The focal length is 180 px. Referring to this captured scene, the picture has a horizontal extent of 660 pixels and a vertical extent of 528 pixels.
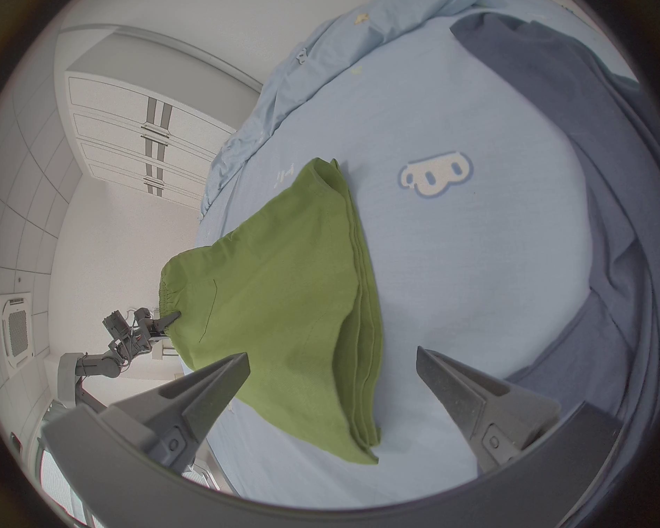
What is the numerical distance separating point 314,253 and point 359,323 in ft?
0.235

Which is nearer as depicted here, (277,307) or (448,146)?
(448,146)

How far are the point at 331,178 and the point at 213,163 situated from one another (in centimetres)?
86.4

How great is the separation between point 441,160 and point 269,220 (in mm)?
172

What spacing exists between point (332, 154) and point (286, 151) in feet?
0.497

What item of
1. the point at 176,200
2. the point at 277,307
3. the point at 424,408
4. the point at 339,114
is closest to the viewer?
the point at 424,408

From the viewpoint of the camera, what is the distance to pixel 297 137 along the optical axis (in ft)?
0.924

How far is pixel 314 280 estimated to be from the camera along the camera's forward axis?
14.5 cm

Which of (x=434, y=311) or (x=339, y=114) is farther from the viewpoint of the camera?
(x=339, y=114)

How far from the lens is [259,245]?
0.207 m

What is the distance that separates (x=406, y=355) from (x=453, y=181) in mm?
115

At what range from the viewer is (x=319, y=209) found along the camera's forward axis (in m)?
0.166

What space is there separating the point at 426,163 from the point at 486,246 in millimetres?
74

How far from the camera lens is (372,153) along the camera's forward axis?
153 mm

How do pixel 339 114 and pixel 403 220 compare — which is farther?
pixel 339 114

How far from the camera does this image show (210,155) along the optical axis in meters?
1.126

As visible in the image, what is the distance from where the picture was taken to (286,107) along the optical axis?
13.35 inches

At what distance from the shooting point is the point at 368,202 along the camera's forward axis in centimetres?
14.4

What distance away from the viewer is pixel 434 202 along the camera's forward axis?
0.350 feet

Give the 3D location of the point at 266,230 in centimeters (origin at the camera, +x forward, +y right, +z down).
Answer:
(19.8, -7.2, -3.8)

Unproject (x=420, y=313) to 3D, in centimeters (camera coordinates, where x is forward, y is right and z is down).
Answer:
(9.9, 5.4, 2.9)

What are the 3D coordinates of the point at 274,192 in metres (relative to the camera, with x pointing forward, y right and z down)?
(0.278, -0.090, -0.116)

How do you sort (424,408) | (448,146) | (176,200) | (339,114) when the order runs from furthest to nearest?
(176,200)
(339,114)
(448,146)
(424,408)
